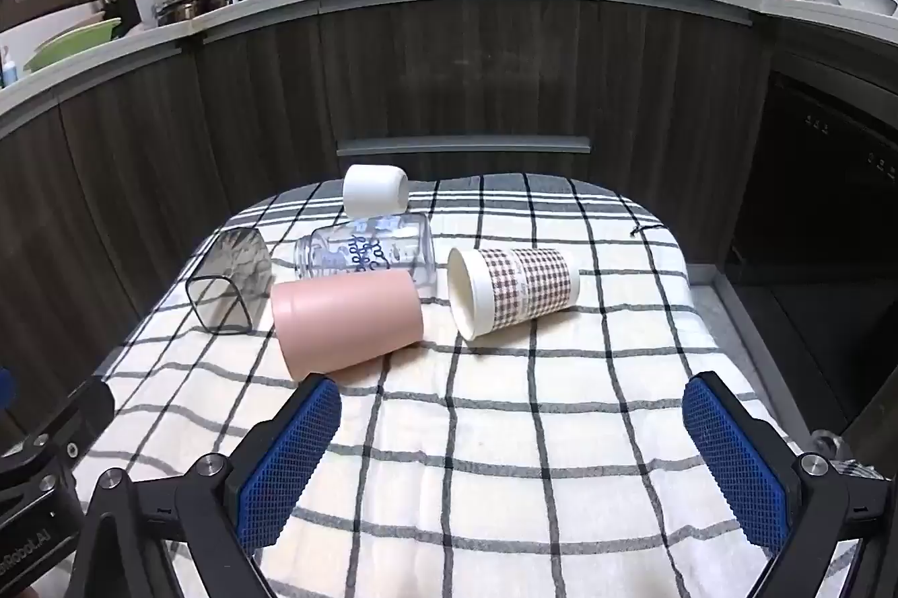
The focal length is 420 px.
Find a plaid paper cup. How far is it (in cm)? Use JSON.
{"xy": [499, 288], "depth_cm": 29.8}
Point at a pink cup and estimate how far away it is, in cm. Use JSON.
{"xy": [334, 322], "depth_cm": 26.5}
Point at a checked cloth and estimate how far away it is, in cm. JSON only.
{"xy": [513, 498], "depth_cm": 21.6}
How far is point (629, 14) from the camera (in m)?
0.721
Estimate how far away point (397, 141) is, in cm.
89.5
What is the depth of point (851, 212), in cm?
52.4
